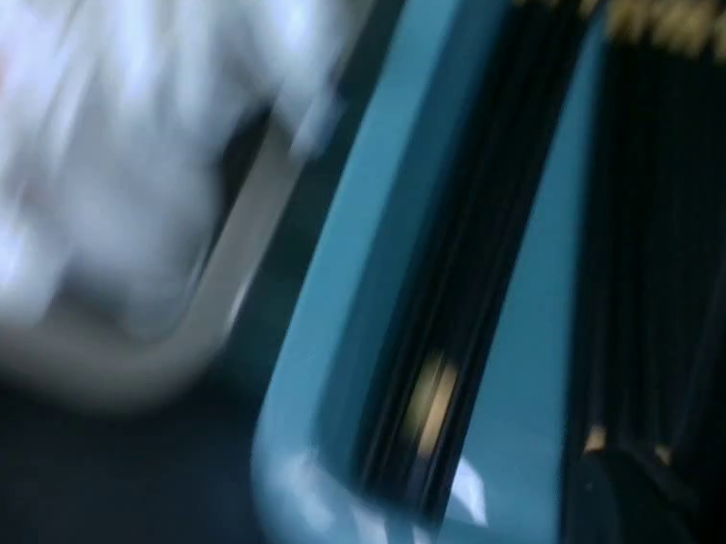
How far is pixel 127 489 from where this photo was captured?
1.021 feet

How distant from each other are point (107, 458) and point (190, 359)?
4.6 centimetres

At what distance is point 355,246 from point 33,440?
0.486ft

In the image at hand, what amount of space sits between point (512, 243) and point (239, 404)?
12.1 cm

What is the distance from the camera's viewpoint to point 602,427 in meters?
0.322

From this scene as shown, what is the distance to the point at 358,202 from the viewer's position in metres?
0.254

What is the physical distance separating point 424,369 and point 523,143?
10.0 cm

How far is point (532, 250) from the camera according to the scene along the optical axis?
33.9 centimetres

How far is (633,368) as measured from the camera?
329 mm

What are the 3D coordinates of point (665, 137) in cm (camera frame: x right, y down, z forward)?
(12.2, -5.4, 35.3)

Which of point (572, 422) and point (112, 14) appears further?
point (572, 422)

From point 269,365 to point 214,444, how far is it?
3.5 centimetres

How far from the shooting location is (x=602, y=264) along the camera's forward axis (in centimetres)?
33.9

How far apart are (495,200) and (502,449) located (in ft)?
0.317

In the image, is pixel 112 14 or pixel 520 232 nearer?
pixel 112 14

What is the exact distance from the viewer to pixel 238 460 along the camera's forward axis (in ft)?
1.037

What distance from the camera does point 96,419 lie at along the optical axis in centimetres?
31.5

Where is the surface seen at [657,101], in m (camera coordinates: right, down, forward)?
(0.119, -0.069, 0.356)

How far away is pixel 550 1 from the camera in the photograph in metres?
0.363

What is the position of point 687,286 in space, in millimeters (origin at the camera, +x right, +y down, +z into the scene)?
(125, 6, 338)
